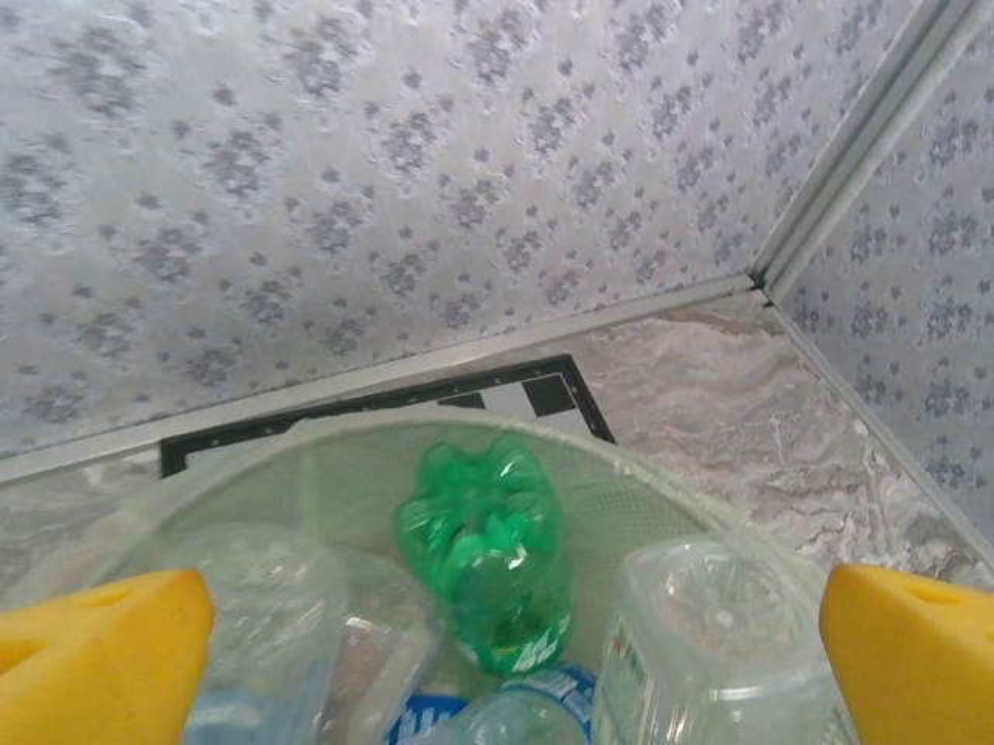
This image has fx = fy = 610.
- What's the straight-line gap from fingertip to the green bottle? Tell me briefly.
- approx 4.5 inches
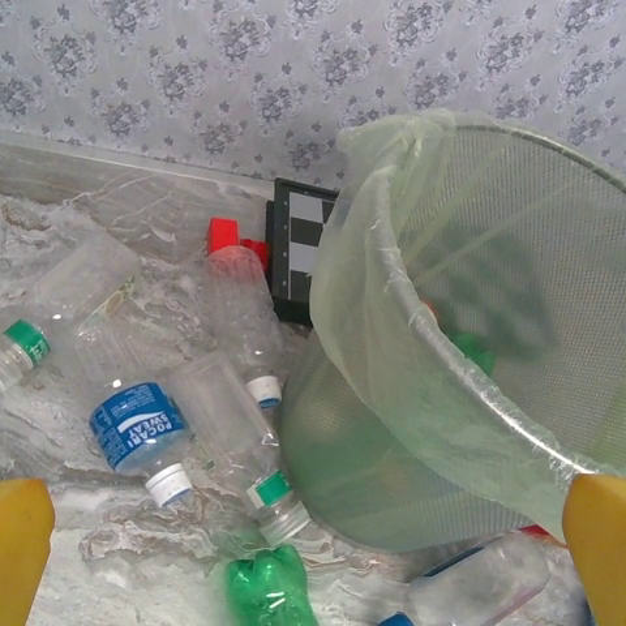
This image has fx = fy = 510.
- What's the straight-line gap from fingertip to the green bottle at pixel column 268, row 583? Tell me briefly.
- approx 12.5 inches
